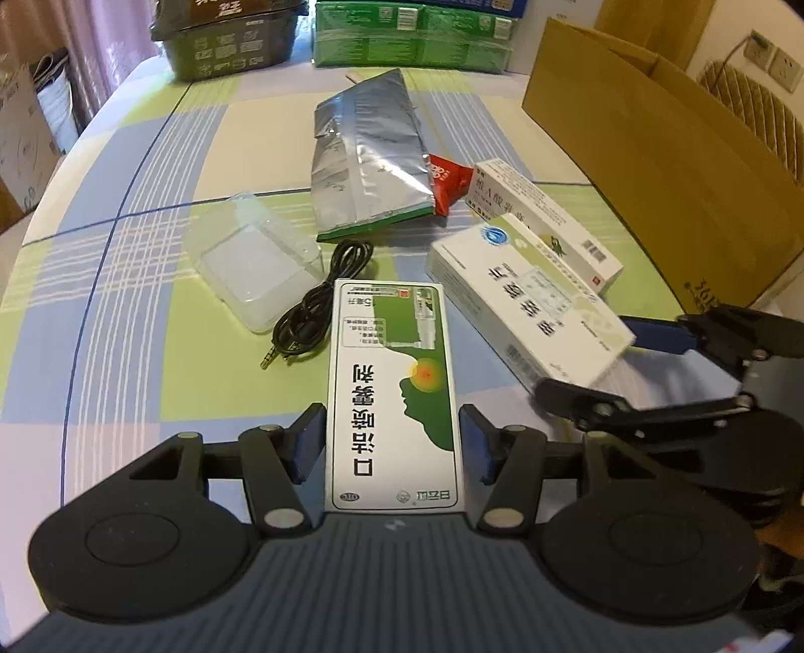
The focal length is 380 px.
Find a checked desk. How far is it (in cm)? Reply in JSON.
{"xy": [151, 322], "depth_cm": 19.7}
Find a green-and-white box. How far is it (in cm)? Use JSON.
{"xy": [391, 387], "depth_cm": 14.9}
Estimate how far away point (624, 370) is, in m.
0.211
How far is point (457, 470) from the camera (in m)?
0.129
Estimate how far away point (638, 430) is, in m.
0.116
